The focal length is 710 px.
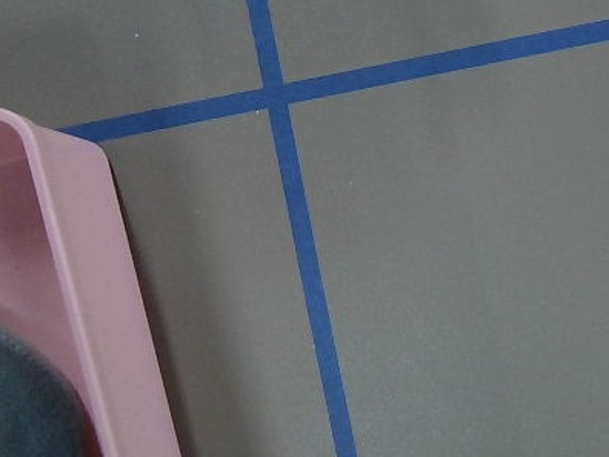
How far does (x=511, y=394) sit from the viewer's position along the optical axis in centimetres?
35.7

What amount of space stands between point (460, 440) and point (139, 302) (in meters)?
0.173

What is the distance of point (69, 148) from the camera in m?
0.291

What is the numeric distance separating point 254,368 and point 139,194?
0.338 ft

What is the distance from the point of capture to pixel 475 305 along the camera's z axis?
1.156 ft

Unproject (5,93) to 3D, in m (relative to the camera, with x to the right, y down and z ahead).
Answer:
(-0.144, -0.066, 0.351)

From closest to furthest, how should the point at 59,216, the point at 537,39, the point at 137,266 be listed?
the point at 59,216 < the point at 537,39 < the point at 137,266

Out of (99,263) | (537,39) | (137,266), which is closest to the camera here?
(99,263)

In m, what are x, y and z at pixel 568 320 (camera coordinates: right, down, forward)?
(0.132, 0.046, 0.351)

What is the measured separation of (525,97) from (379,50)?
7.5 cm

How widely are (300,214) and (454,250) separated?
7.8 centimetres

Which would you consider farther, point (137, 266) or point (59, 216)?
point (137, 266)

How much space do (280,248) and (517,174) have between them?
0.122 m

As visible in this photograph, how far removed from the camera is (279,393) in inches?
14.26

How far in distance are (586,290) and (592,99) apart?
95mm

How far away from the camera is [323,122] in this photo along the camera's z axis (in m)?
0.345

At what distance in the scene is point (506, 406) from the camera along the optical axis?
357 mm

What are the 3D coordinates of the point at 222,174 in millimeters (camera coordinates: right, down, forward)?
(-40, -27, 351)

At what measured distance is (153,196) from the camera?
1.160 ft

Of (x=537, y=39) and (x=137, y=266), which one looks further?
(x=137, y=266)

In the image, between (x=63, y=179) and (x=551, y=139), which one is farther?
(x=551, y=139)

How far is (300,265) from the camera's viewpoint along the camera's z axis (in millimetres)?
354

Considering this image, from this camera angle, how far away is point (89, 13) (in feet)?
1.130
